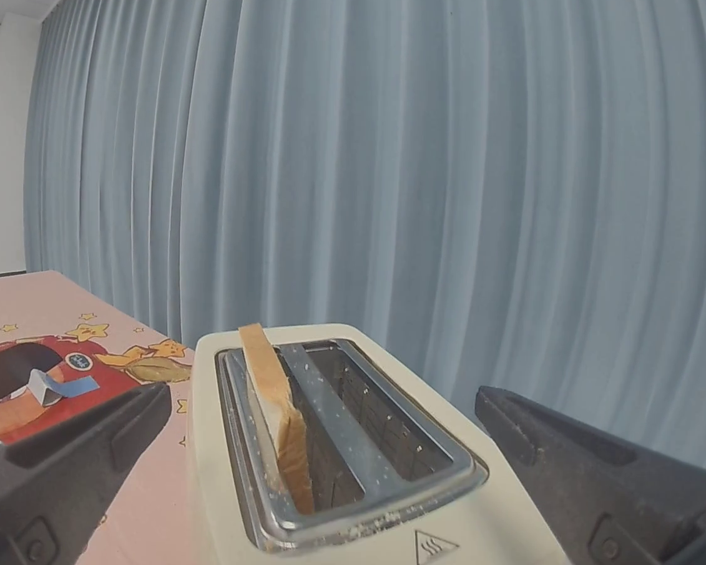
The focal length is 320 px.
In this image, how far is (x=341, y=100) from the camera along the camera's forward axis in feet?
2.596

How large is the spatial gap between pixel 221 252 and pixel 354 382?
3.342 feet

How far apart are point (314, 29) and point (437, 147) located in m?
0.540

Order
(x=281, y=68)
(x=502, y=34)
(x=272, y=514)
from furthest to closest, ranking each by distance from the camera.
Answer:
(x=281, y=68), (x=502, y=34), (x=272, y=514)

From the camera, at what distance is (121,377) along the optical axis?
1.277 ft

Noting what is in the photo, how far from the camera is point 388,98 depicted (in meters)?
0.764

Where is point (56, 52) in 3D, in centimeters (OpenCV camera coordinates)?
(-259.6, -192.1, 167.9)

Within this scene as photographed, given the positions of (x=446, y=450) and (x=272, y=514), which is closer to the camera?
(x=272, y=514)

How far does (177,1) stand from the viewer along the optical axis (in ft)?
3.176

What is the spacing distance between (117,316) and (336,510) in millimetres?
658

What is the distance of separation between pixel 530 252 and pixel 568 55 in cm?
47.4

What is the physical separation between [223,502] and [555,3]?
3.289 ft

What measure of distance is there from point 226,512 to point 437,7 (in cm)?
99.7

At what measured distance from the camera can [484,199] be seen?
2.331 ft

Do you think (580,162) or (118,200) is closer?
(580,162)

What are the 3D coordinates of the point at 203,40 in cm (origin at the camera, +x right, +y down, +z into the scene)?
(-55.4, -89.1, 92.1)

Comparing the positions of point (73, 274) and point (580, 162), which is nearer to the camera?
point (580, 162)

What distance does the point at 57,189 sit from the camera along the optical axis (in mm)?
1788

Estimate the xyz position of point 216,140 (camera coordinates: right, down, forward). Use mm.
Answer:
(-490, -502, 1033)

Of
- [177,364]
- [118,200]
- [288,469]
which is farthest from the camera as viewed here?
[118,200]

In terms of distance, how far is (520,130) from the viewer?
0.665 meters

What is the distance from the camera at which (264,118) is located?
0.963 m

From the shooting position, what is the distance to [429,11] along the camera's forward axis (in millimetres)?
655
